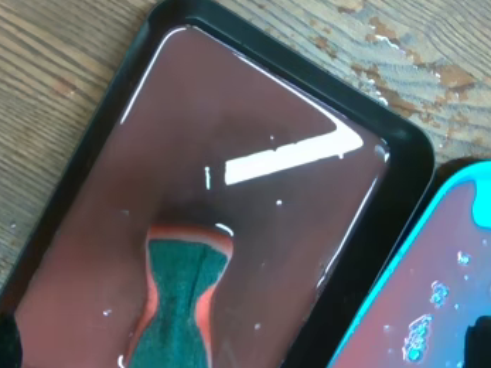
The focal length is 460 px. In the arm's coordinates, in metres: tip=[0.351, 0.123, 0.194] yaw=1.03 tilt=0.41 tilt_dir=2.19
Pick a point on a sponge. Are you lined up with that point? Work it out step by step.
Sponge: at (190, 249)
Spot straight below the gripper: (189, 200)
Error right in the image ≈ -0.001 m
Error up in the image ≈ -0.025 m
Image right, in the arm's axes = (cos(yaw), sin(yaw)) = (cos(1.03), sin(1.03)) = (0.515, 0.857)
Image up, in the arm's axes = (-sin(yaw), cos(yaw)) = (-0.857, 0.515)
Move = error right × image right + error up × image up = -0.001 × (0.515, 0.857) + (-0.025) × (-0.857, 0.515) = (0.021, -0.014) m
Goal = tip + move = (0.351, 0.123) + (0.021, -0.014) = (0.372, 0.109) m
Distance to move = √(0.021² + (-0.014)²) = 0.025 m
Lined up (within 0.02 m)? 0.025 ≥ 0.02, so no
